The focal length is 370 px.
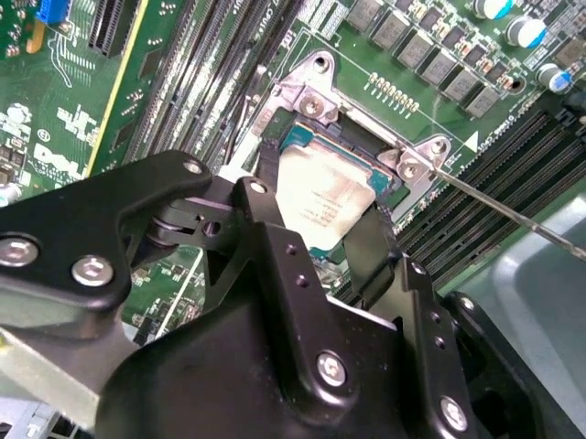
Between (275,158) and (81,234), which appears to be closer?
(81,234)

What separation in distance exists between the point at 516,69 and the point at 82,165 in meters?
0.18

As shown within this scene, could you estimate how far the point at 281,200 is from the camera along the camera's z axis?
0.15 m

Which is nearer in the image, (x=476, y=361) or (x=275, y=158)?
(x=476, y=361)

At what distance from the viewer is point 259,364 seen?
0.06m

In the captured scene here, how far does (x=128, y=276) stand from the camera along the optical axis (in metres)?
0.07

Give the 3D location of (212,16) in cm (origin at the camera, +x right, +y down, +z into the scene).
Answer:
(-2.6, -6.7, 12.1)

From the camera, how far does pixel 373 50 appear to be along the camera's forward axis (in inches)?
4.90

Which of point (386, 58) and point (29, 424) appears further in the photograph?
point (29, 424)

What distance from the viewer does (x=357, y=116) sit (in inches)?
5.29

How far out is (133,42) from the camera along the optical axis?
0.10 meters

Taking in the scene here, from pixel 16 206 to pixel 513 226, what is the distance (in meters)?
0.17

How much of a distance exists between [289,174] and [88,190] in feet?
0.26

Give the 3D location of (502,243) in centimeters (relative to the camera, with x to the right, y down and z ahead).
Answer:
(9.6, 1.2, 16.5)

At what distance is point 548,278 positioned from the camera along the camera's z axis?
14.9cm

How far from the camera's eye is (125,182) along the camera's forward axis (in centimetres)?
8.4

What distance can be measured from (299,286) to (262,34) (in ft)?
0.30
